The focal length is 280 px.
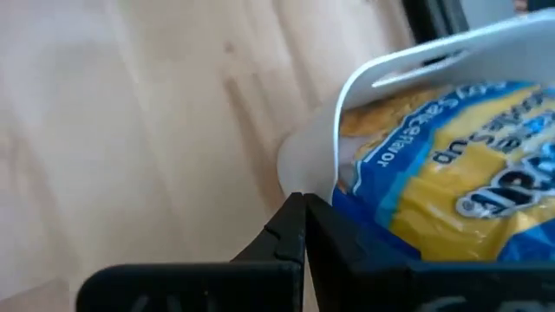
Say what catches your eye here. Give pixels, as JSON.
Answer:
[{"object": "white bin", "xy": [390, 78]}]

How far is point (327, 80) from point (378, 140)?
2.89 inches

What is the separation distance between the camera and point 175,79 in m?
0.146

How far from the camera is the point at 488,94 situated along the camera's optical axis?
0.381 ft

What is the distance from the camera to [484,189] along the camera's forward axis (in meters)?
0.085

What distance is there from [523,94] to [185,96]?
0.152 meters

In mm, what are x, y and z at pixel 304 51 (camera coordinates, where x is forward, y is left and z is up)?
(171, -13, 64)

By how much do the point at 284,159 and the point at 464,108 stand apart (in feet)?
0.269

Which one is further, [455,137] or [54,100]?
[54,100]

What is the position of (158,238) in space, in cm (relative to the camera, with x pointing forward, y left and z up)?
(13.6, 6.1, -4.0)

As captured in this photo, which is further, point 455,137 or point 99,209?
point 99,209

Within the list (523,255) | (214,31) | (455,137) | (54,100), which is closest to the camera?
(523,255)

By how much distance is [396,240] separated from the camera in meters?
0.088

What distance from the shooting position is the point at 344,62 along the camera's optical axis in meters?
0.179

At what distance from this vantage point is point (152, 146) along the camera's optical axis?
139 millimetres

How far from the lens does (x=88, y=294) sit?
3.5cm

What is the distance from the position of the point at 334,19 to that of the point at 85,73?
0.472ft

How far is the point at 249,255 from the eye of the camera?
0.061 meters
